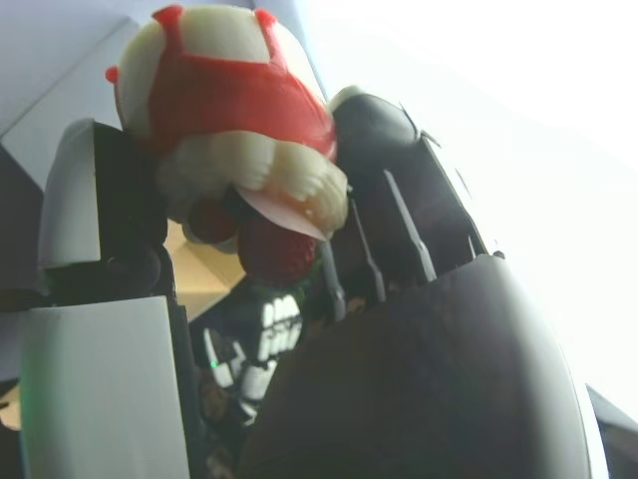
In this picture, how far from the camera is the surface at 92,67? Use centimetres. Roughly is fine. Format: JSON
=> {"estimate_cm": 25}
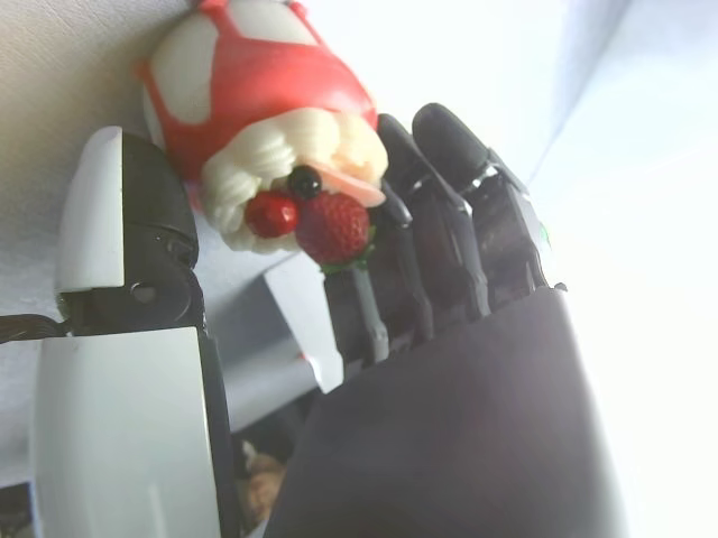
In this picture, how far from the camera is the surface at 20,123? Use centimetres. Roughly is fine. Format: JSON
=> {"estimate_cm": 9}
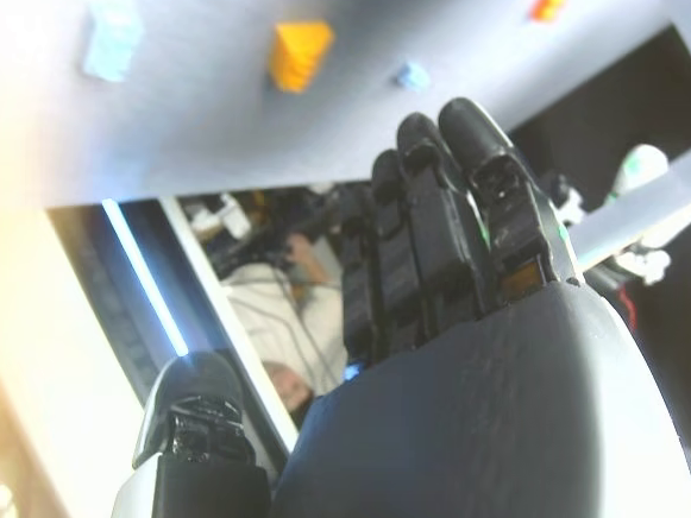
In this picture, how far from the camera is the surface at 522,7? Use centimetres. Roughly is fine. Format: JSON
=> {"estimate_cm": 31}
